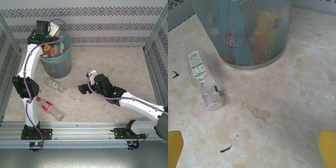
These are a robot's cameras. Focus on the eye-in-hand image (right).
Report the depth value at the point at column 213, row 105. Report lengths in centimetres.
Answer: 30.4 centimetres.
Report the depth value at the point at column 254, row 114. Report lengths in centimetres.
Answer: 30.9 centimetres.
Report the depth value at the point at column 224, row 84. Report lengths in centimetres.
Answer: 36.8 centimetres.
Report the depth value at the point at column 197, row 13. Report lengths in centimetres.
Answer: 27.8 centimetres.
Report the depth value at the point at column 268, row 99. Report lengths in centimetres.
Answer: 32.6 centimetres.
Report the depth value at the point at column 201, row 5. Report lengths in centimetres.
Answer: 24.7 centimetres.
